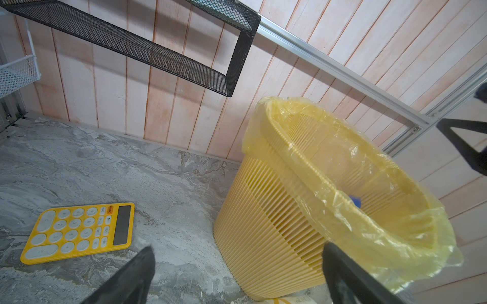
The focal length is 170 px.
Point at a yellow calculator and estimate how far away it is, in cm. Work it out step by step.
Position in the image: (75, 231)
Opposite edges: (73, 206), (81, 255)
Size in pixels = sqrt((81 - 73)^2 + (255 - 206)^2) = 50 px
Real size ≈ 8.8 cm
Distance = focal length * real size / size in pixels = 170 * 8.8 / 50 = 29.9 cm
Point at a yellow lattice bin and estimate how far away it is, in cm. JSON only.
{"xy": [310, 163], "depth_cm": 17.2}
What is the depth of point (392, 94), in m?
0.54
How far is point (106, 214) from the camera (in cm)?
32.3
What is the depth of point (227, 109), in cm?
50.7
